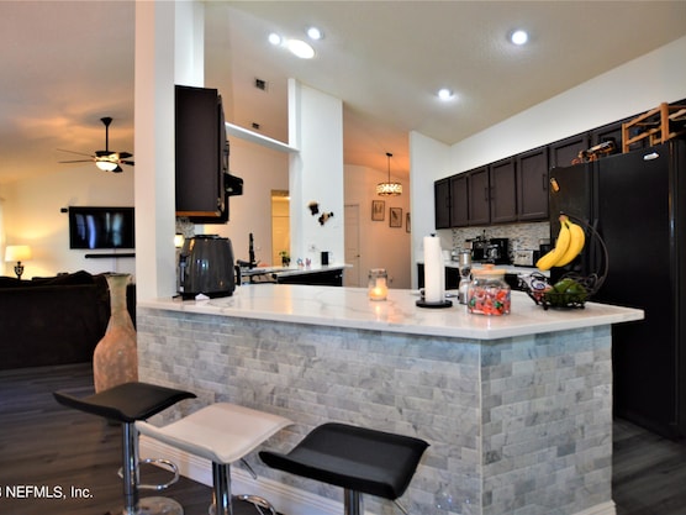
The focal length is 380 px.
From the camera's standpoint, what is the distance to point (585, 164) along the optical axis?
2.65 meters

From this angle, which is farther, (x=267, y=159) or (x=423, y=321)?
(x=267, y=159)

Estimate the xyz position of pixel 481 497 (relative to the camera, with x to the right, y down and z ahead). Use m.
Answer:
(0.46, 0.78, 1.24)

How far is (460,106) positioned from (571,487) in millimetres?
4354

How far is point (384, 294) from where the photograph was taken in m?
1.76

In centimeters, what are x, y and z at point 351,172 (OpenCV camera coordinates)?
(19, -193, 861)

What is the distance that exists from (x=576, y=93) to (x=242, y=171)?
600 cm

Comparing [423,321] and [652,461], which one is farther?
[652,461]

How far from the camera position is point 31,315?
4.05m

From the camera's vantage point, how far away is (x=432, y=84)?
427 cm

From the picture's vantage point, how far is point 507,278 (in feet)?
13.9

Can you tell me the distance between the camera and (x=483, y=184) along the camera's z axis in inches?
201

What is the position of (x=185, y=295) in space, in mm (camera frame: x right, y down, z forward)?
(-817, 199, 2009)

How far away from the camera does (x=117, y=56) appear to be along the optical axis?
373cm

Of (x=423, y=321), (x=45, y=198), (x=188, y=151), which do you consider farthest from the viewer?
(x=45, y=198)

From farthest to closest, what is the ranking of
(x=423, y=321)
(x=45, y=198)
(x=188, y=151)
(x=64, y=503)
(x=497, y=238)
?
(x=45, y=198), (x=497, y=238), (x=188, y=151), (x=64, y=503), (x=423, y=321)

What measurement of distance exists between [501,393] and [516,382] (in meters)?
0.07

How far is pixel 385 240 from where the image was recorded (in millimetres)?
8726

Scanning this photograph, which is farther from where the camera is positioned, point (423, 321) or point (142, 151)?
point (142, 151)

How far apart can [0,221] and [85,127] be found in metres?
3.26

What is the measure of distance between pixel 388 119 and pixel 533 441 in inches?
203

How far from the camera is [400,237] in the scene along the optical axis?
8912mm

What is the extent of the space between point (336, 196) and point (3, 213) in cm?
630
